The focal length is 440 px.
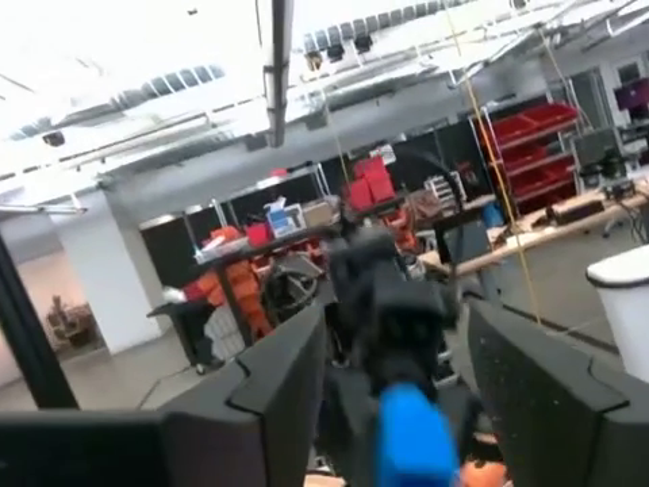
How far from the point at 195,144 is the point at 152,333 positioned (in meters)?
2.17

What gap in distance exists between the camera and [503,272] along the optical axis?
14.164 feet

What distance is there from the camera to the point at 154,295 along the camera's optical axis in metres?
5.00

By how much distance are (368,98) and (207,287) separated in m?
3.06

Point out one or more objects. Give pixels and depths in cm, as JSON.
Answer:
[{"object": "blue brick", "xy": [409, 433], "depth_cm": 21.4}]

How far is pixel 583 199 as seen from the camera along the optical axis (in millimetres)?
2501

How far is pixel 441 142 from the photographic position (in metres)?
4.79

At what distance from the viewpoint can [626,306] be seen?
1.84 metres

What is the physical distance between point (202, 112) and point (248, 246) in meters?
2.54

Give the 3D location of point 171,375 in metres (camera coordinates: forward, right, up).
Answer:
(4.459, -1.531, -1.323)

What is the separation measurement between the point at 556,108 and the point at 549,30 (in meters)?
0.86

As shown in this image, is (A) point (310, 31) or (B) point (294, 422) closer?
(B) point (294, 422)

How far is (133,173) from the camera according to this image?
16.307 feet

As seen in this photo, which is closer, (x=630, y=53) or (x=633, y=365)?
(x=633, y=365)

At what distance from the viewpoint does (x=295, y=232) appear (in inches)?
93.28

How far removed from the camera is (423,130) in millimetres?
4843

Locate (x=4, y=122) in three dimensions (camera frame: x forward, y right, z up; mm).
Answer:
(3765, -2638, 1001)

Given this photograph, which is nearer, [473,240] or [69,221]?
[473,240]
